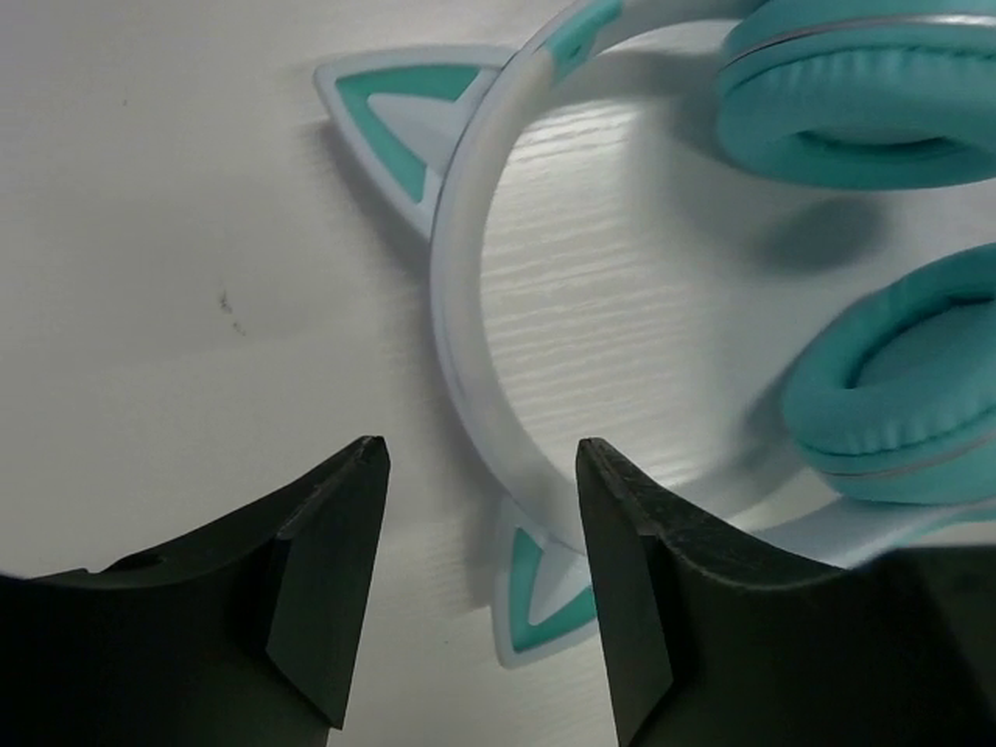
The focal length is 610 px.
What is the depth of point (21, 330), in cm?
16.3
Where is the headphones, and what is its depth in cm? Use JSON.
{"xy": [848, 94], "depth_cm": 13.9}
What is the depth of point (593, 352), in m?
0.20
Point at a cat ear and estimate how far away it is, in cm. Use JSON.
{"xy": [402, 105], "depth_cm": 15.6}
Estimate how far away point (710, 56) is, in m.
0.20
